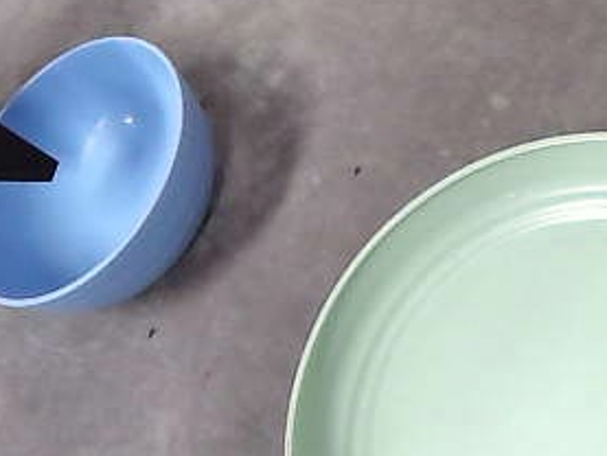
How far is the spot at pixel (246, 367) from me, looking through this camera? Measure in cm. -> Approximately 41.6 centimeters.
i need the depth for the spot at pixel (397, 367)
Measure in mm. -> It's about 368 millimeters away.
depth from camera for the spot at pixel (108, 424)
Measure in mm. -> About 445 millimeters from the camera.
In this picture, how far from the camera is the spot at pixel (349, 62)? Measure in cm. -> Roughly 46.0 centimeters from the viewpoint.
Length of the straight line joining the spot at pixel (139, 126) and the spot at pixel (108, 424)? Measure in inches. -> I get 5.9 inches.
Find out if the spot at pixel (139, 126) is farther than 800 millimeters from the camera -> no
